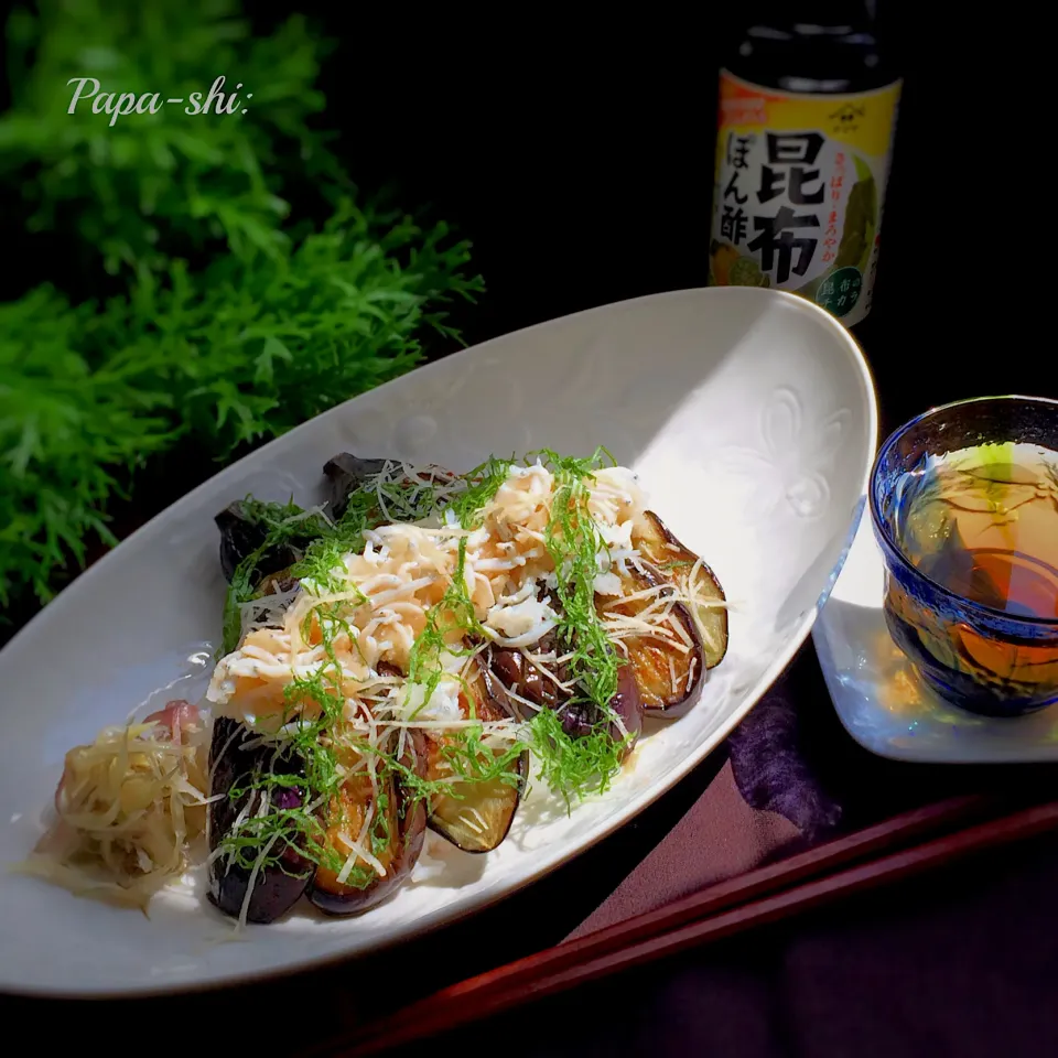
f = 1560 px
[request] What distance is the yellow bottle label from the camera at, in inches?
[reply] 22.4
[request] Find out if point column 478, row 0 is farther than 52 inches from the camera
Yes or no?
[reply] no
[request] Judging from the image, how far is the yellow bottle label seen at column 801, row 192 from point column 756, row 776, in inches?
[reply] 8.8
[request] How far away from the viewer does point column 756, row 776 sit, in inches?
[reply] 18.6
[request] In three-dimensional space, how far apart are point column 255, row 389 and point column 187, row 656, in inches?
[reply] 4.7
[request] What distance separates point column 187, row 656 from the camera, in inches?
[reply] 20.4
